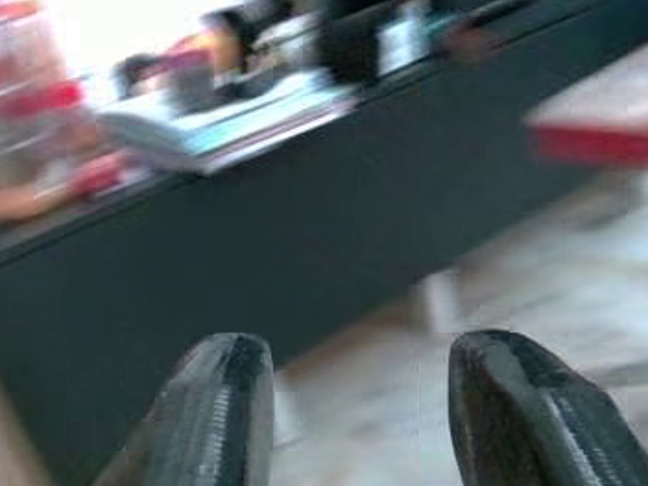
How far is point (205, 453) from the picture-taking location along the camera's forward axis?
6.6 cm

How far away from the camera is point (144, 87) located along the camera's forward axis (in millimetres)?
1193

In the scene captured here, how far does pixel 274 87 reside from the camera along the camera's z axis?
1026 millimetres

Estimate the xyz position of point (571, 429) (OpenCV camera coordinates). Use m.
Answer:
(0.023, 0.017, 0.069)

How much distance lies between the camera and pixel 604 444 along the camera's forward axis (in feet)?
0.22

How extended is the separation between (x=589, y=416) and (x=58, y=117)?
99.4 centimetres

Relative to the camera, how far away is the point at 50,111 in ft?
3.16

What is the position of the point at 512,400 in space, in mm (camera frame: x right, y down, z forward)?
(19, 16, 76)

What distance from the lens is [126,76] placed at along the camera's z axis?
1214mm

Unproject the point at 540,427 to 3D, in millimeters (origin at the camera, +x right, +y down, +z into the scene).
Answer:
(20, 17, 70)

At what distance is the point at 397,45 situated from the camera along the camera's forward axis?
1.15 m

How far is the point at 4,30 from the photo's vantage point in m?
0.90

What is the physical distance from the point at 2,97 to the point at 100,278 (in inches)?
9.61

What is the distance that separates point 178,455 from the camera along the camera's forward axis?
0.215 ft

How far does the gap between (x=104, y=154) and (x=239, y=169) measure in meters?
0.18

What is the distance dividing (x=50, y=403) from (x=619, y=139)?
779mm
